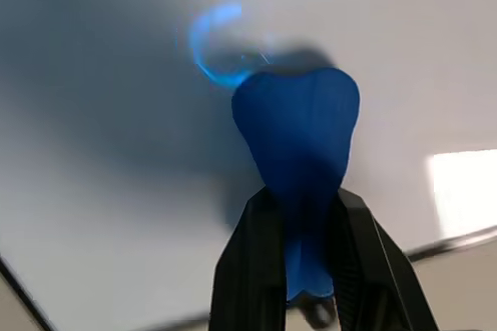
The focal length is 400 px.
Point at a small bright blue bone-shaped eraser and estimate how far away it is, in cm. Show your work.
Pixel: (296, 121)
Opposite edges: (294, 76), (309, 293)
Size in pixels = √((309 − 294)² + (293 − 76)²) = 218 px
Real size ≈ 7.3 cm
Depth = focal length × real size ÷ size in pixels = 400 × 7.3 ÷ 218 = 13.4 cm
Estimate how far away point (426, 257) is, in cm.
19.1
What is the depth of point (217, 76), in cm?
14.4
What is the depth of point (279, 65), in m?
0.14
